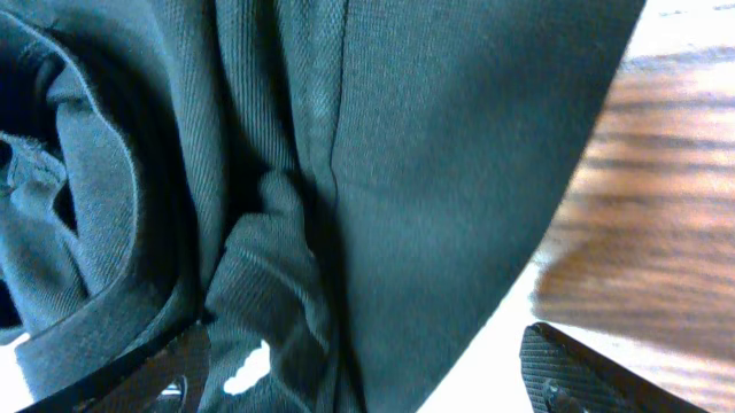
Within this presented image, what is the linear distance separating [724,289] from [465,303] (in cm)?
5.8

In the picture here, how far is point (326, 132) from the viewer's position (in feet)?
0.312

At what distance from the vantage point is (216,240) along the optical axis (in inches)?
3.63

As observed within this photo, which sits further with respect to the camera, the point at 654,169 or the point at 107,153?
the point at 107,153

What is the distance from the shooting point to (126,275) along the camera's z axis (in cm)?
8.0

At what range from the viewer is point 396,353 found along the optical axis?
120 millimetres

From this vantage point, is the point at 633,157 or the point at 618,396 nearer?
the point at 618,396

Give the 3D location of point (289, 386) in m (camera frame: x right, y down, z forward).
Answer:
(-0.020, 0.049, 0.100)

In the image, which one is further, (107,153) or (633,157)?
(107,153)

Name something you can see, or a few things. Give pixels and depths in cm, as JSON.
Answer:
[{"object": "dark cloth", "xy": [402, 172], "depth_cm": 9.5}, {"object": "small white tag", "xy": [244, 367], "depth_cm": 12.1}]

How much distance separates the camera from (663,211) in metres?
0.085

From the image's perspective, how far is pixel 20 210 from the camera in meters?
0.143

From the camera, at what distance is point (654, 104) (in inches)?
3.17

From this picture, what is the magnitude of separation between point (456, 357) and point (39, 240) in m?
0.149

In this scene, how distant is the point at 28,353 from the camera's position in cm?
8.3

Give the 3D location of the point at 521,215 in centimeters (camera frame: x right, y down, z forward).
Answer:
(4.0, 0.3, 9.4)

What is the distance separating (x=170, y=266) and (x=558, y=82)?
99mm

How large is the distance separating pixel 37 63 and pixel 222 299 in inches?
4.85
